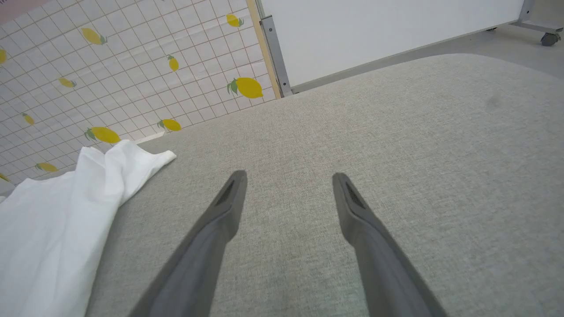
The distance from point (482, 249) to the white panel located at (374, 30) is 975 millimeters.
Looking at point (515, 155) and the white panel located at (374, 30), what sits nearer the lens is point (515, 155).
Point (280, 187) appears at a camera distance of 178 millimeters.
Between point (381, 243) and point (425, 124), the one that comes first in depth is point (381, 243).
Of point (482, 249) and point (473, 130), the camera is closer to point (482, 249).
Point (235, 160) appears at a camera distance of 220 millimeters.
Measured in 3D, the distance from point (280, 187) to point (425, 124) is 144 millimeters.
